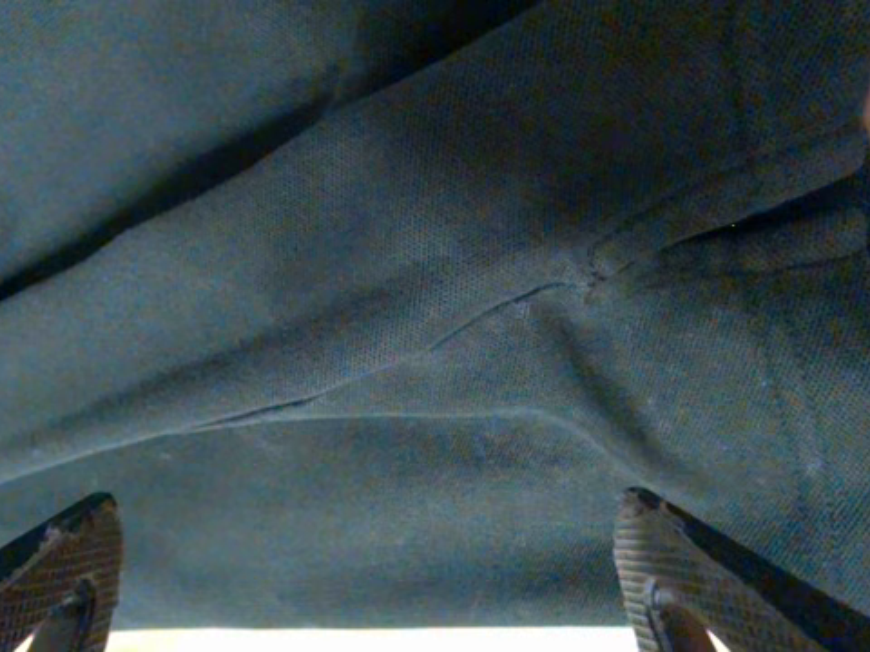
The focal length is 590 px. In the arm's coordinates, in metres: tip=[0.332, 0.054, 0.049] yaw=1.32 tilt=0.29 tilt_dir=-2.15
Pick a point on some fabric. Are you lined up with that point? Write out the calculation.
Fabric: pixel (359, 278)
Spot straight below the gripper: (427, 391)
Error right in the image ≈ -0.018 m
Error up in the image ≈ 0.029 m
Image right, in the arm's axes = (cos(yaw), sin(yaw)) = (cos(1.32), sin(1.32)) = (0.248, 0.969)
Image up, in the arm's axes = (-sin(yaw), cos(yaw)) = (-0.969, 0.248)
Move = error right * image right + error up * image up = -0.018 * (0.248, 0.969) + 0.029 * (-0.969, 0.248) = (-0.033, -0.010) m
Target = tip + move = (0.332, 0.054) + (-0.033, -0.010) = (0.299, 0.044) m
Distance to move = sqrt((-0.033)^2 + (-0.010)^2) = 0.034 m
Lined up (within 0.02 m)? 0.034 >= 0.02, so no
